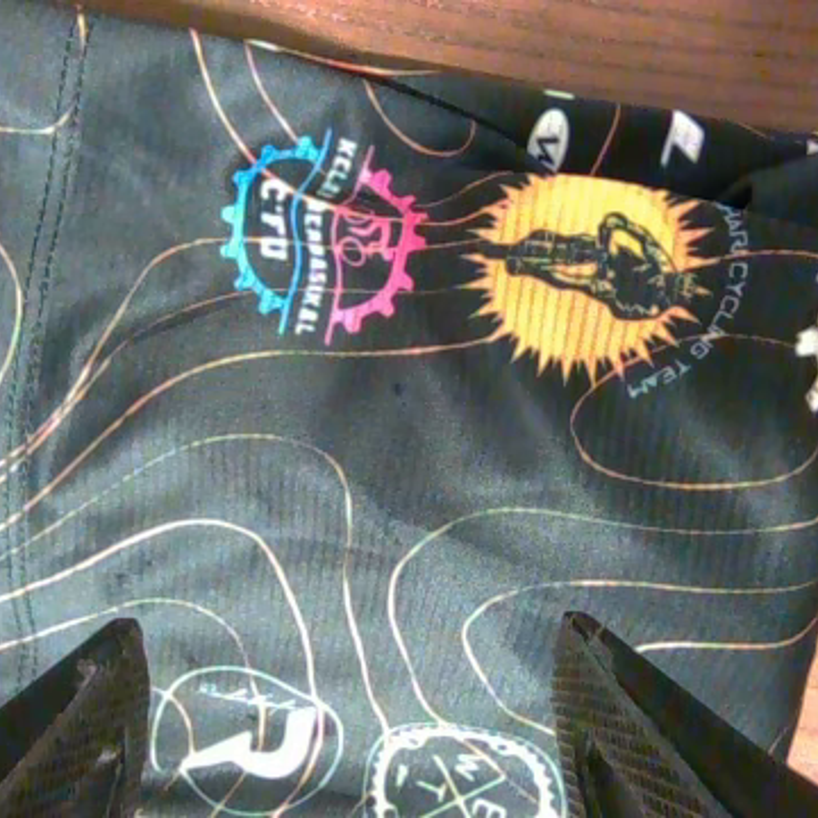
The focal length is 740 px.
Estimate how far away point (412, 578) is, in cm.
14.2
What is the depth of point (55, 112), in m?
0.14
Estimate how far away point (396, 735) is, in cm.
16.1
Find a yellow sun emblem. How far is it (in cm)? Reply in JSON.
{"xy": [587, 260], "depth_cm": 12.3}
